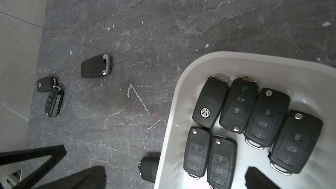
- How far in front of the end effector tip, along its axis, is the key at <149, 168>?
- Close to 92 mm.
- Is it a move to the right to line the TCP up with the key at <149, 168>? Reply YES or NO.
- NO
